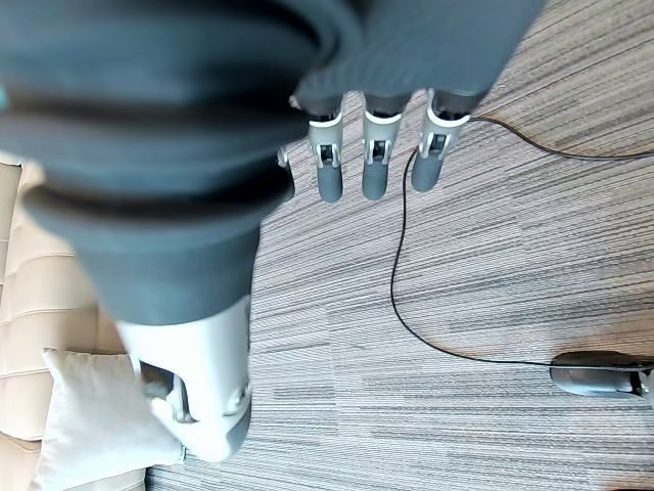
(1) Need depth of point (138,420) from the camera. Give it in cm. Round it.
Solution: Around 103 centimeters.
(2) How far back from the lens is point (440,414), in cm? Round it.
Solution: Around 65 centimeters.
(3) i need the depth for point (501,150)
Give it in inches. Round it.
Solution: Around 25 inches.
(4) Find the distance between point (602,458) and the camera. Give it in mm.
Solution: Around 499 millimeters.
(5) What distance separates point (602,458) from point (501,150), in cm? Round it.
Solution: Around 54 centimeters.
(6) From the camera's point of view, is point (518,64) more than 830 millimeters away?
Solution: No.
